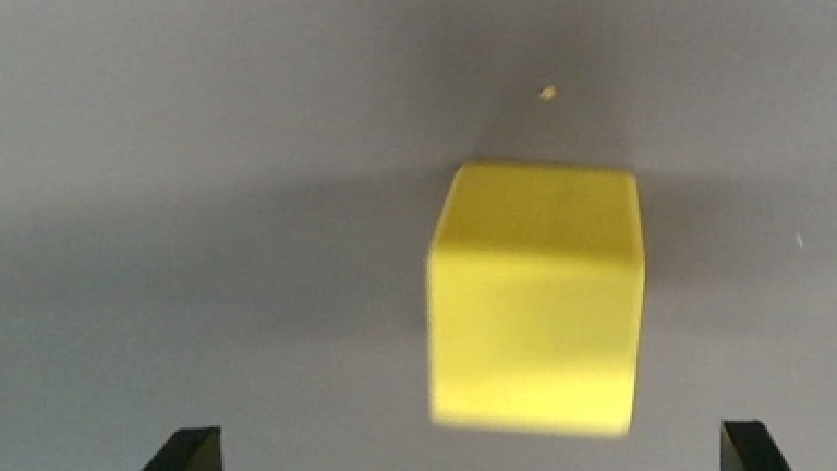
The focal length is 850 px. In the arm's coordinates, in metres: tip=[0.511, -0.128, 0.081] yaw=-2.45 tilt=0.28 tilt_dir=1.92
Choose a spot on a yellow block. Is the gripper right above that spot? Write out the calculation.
Yellow block: at (537, 299)
Going straight down, the gripper lands at: (489, 358)
Error right in the picture ~ 0.011 m
Error up in the picture ~ 0.016 m
Picture right, in the arm's axes = (cos(yaw), sin(yaw)) = (cos(-2.45), sin(-2.45)) = (-0.770, -0.638)
Picture up, in the arm's axes = (-sin(yaw), cos(yaw)) = (0.638, -0.770)
Move = error right * picture right + error up * picture up = 0.011 * (-0.770, -0.638) + 0.016 * (0.638, -0.770) = (0.002, -0.019) m
Goal = tip + move = (0.511, -0.128) + (0.002, -0.019) = (0.513, -0.147) m
Distance to move = sqrt(0.002**2 + (-0.019)**2) = 0.019 m
Lined up (within 0.02 m)? 0.019 < 0.02, so yes
